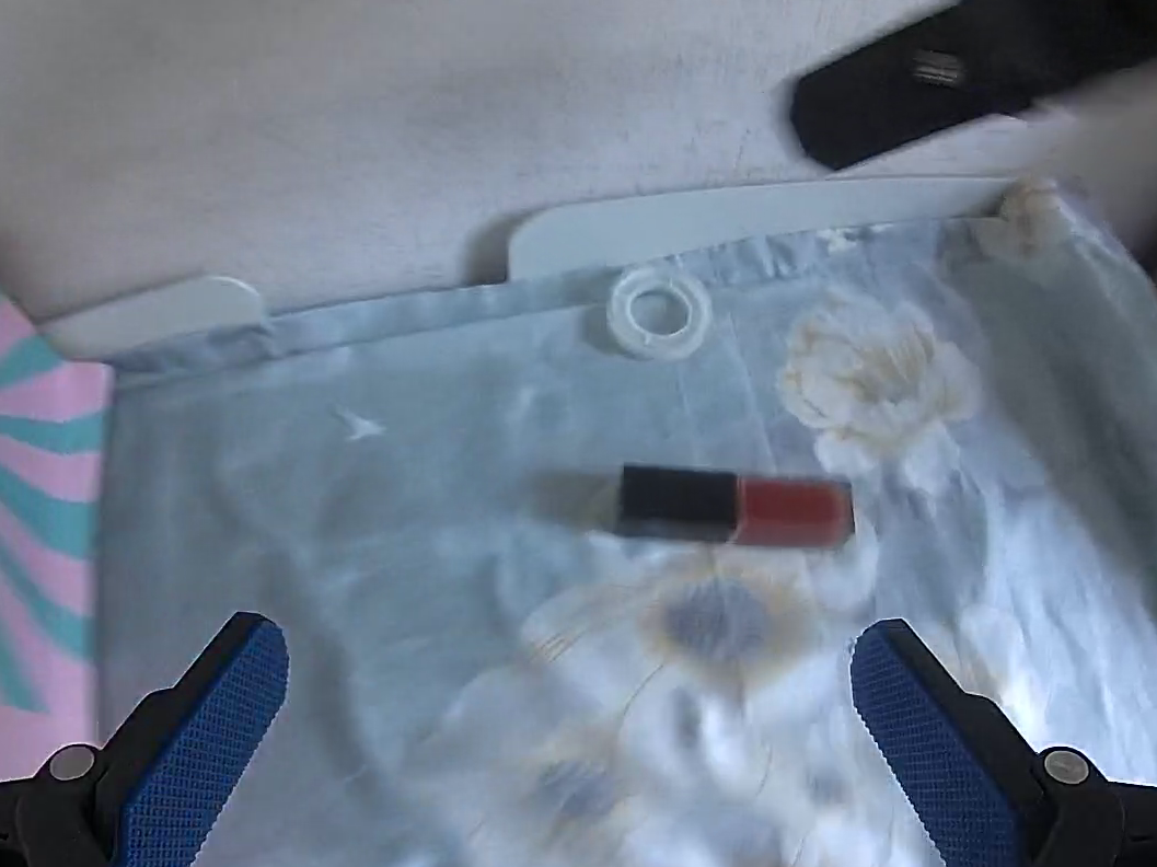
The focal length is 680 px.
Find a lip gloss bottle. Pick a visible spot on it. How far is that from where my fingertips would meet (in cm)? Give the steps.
Where the fingertips would meet: at (573, 628), depth ≈ 13.1 cm
Lip gloss bottle: at (671, 504), depth ≈ 23.1 cm
Forward = object depth − fingertip depth = 23.1 − 13.1 = 10.0 cm
Right of the fingertips ≈ 3.4 cm
Down from the fingertips ≈ -1.7 cm
Total distance = √(forward² + right² + down²) = √(10.0² + 3.4² + (-1.7)²) = 10.7 cm
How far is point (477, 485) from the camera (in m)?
0.25
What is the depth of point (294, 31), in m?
0.14
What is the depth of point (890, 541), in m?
0.24
